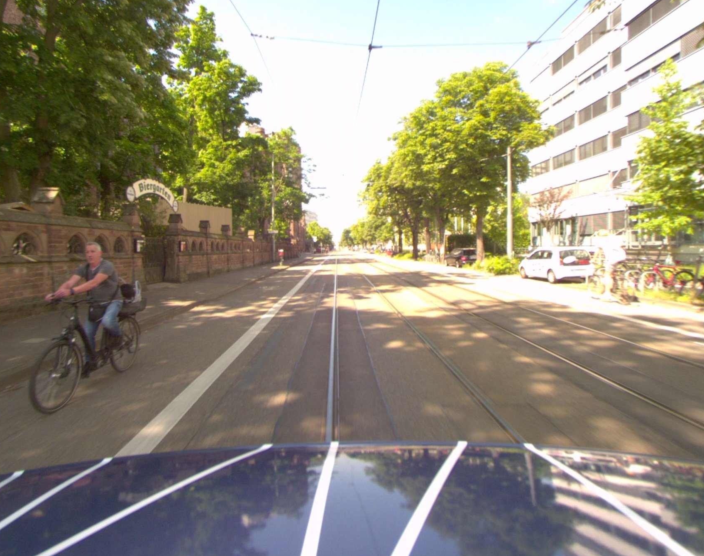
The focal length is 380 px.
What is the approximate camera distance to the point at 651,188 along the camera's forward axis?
11150 millimetres

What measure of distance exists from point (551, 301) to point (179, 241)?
1381 centimetres

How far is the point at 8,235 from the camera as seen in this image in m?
7.36

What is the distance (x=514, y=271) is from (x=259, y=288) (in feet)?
44.2

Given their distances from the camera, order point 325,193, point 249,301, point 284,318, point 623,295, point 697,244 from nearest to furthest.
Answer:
point 284,318, point 623,295, point 249,301, point 697,244, point 325,193

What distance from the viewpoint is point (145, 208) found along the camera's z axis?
14.3 m

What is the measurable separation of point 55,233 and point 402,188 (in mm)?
33850

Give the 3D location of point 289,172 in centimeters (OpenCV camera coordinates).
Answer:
(-779, -1306, 4570)

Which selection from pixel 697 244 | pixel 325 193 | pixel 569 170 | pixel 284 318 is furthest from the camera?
pixel 325 193

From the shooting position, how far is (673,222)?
18.8m

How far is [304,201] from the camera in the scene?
4277cm

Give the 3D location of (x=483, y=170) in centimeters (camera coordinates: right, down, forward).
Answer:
(759, -629, 2197)

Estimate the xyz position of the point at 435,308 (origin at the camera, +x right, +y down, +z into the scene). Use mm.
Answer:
(2135, 788, 10018)

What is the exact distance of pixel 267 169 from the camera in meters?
45.7

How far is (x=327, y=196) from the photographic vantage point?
4593 cm

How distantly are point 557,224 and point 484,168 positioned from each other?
59.1 ft

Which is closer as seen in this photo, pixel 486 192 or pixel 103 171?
pixel 103 171

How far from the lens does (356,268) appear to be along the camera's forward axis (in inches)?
1075

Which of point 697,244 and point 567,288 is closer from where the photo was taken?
point 567,288

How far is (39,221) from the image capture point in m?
8.23

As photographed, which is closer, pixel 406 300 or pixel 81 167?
pixel 406 300

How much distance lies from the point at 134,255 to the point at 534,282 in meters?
16.2

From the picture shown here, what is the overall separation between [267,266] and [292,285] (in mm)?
15166
